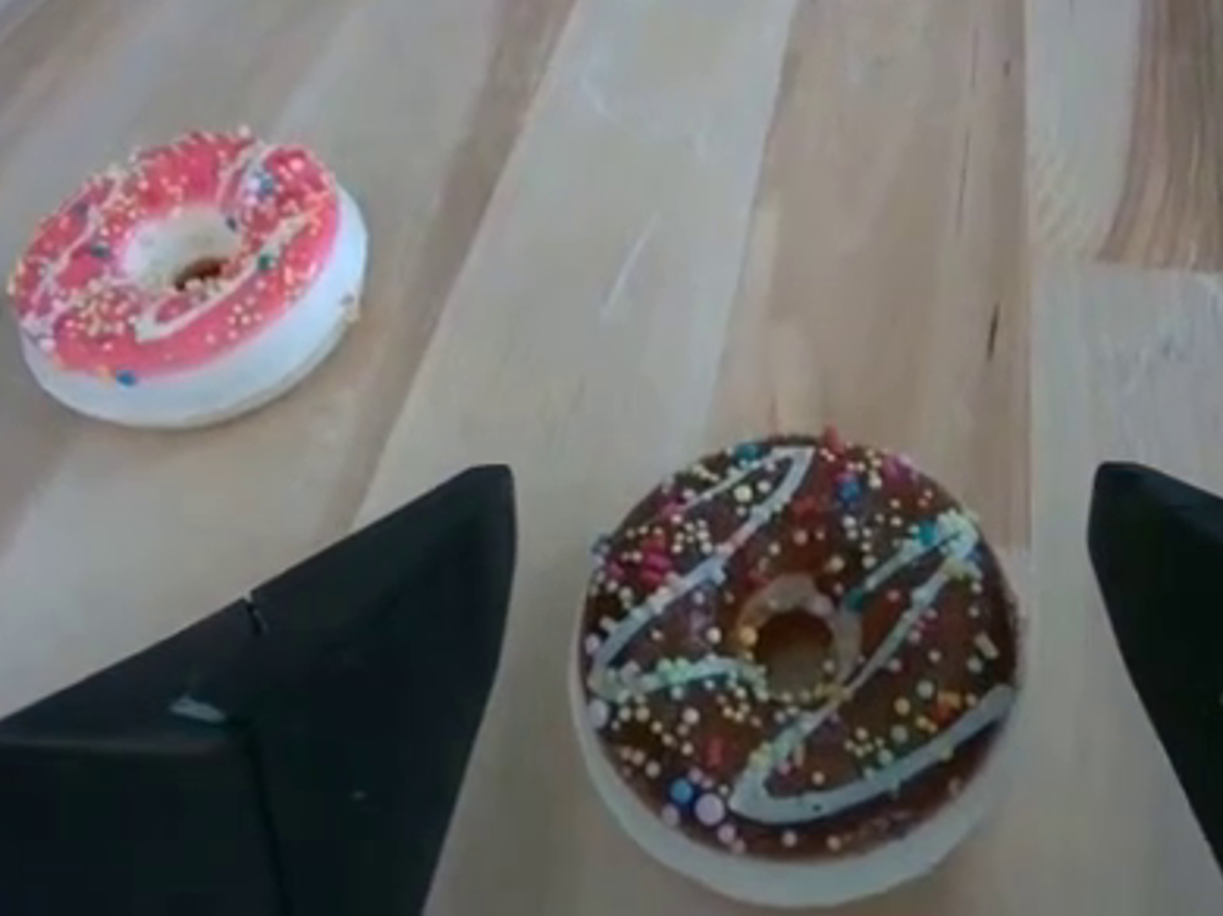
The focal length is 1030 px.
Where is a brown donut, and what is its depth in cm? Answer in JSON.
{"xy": [794, 650], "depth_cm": 11.3}
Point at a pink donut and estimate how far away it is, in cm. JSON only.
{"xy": [224, 330], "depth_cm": 13.6}
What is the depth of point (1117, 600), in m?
0.102
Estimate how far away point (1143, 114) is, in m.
0.174
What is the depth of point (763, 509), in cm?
11.2
